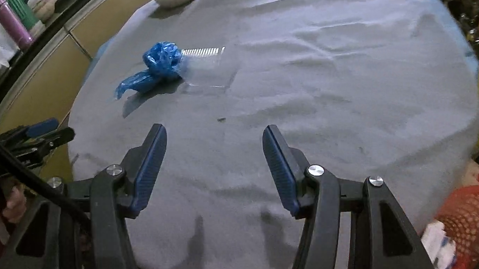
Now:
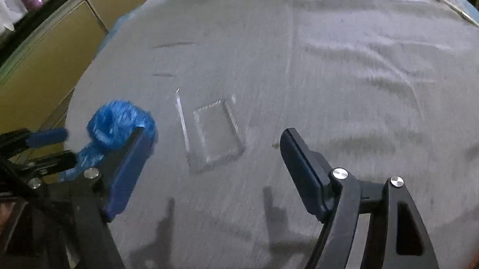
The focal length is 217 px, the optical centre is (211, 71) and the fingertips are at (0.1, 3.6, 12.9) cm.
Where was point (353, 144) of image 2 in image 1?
[279, 110]
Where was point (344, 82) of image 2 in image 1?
[272, 67]
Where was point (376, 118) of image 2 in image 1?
[298, 89]
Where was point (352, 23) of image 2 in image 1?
[284, 20]
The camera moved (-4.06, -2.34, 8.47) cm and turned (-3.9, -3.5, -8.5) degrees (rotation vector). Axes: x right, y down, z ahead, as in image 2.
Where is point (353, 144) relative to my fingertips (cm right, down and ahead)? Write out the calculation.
Match in image 1: (279, 110)
Lens distortion: too large to triangulate
Depth ~ 15.6 cm
Right of the camera ~ 12.8 cm
Down from the camera ~ 6.5 cm
From the fingertips = (right, down, depth) - fingertips = (12.8, 6.5, 15.6) - (0.1, 3.6, 12.9) = (12.7, 2.9, 2.7) cm
Between the fingers? no
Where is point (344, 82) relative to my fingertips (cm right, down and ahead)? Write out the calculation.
Match in image 1: (272, 67)
Lens distortion: too large to triangulate
Depth ~ 20.3 cm
Right of the camera ~ 14.5 cm
Down from the camera ~ 1.2 cm
From the fingertips = (right, down, depth) - fingertips = (14.5, 1.2, 20.3) - (0.1, 3.6, 12.9) = (14.4, -2.4, 7.4) cm
Between the fingers? no
